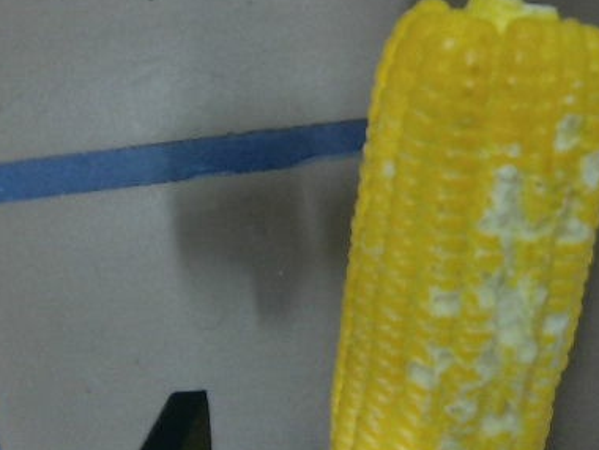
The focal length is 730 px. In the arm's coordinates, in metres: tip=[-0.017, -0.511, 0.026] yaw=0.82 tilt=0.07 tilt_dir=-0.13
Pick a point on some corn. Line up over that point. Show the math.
Corn: pixel (500, 93)
Going straight down, the gripper lands at: (426, 405)
Offset right in the picture ~ 0.012 m
Offset up in the picture ~ 0.070 m
Picture right, in the arm's axes = (cos(yaw), sin(yaw)) = (cos(0.82), sin(0.82)) = (0.682, 0.731)
Picture up, in the arm's axes = (-sin(yaw), cos(yaw)) = (-0.731, 0.682)
Move = offset right * picture right + offset up * picture up = 0.012 * (0.682, 0.731) + 0.070 * (-0.731, 0.682) = (-0.043, 0.057) m
New position = tip + move = (-0.017, -0.511) + (-0.043, 0.057) = (-0.060, -0.454) m
Length of the move = sqrt((-0.043)**2 + 0.057**2) = 0.071 m
Already lined up (within 0.02 m)? 0.071 >= 0.02, so no
